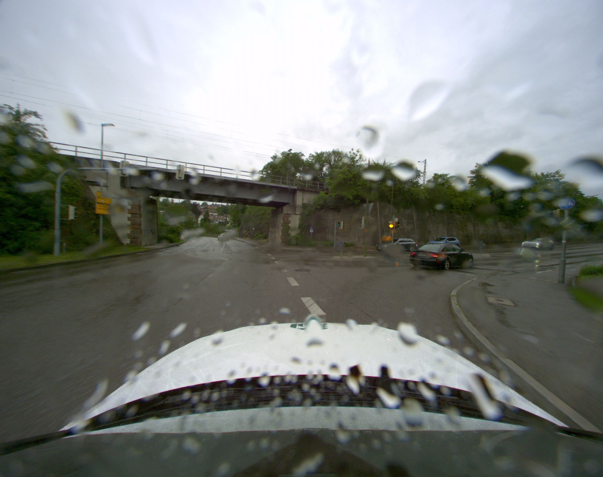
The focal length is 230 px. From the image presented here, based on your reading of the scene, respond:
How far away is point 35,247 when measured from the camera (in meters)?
14.0

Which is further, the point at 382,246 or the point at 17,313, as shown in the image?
the point at 382,246

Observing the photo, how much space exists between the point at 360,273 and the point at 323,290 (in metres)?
3.65

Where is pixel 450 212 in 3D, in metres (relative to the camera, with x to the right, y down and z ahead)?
(21.54, -3.67, 33.48)

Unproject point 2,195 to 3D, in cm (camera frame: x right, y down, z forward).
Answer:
(-1741, -238, 1294)

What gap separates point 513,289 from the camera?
22.6 feet

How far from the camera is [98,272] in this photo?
9.77 metres

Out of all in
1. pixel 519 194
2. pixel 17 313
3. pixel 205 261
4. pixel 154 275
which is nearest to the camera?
pixel 17 313

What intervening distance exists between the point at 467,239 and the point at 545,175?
30.2 m

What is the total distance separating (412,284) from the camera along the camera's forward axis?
7.86 m

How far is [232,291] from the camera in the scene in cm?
665

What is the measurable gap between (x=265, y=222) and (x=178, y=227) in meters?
16.1

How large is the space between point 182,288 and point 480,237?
41.7 metres

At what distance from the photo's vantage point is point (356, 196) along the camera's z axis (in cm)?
2934

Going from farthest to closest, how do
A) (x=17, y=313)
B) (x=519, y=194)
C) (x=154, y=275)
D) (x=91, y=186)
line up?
(x=519, y=194) → (x=91, y=186) → (x=154, y=275) → (x=17, y=313)

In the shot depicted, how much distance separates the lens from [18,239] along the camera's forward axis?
13.7 meters

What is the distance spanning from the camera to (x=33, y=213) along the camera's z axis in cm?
1467

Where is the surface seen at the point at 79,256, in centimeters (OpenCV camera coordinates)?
(-1528, 130, 1525)

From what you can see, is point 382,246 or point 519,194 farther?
point 519,194

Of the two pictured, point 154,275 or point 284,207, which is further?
point 284,207

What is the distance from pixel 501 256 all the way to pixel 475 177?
1040 inches

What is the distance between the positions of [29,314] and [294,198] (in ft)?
96.8

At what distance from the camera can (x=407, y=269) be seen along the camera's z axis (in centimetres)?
1140
